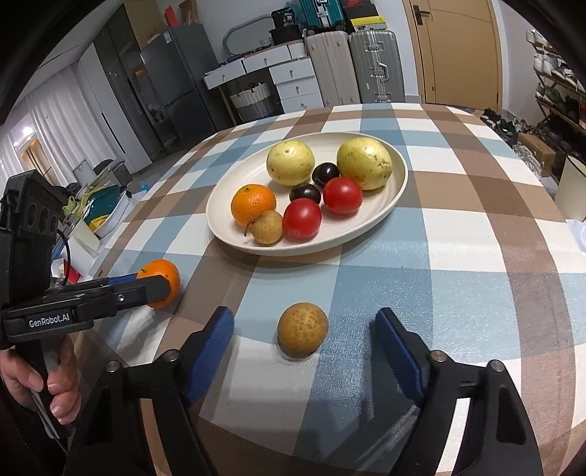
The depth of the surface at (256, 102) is 167.8 cm.
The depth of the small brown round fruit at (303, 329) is 10.9 cm.
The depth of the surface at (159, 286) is 13.8 cm.
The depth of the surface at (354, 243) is 16.7 cm.
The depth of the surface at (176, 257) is 21.5 cm.
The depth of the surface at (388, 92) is 132.4 cm.
